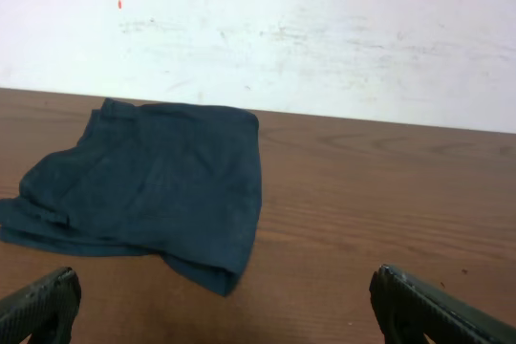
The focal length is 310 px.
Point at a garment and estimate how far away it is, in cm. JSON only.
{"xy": [149, 191], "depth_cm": 33.1}
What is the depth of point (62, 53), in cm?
55.5
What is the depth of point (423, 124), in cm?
62.5
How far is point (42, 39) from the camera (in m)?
0.544
